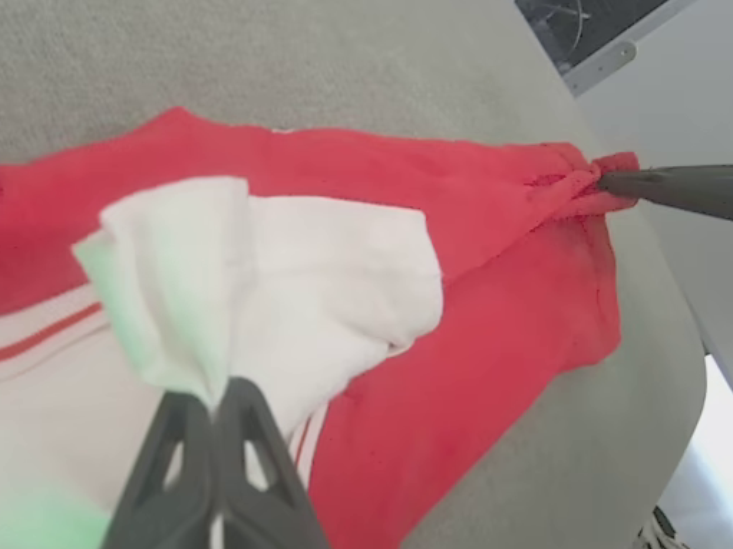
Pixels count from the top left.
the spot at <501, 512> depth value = 34.8 cm.
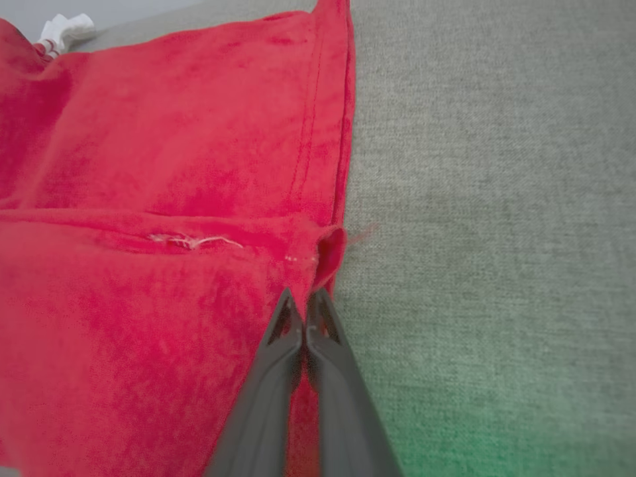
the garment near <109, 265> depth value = 11.2 cm.
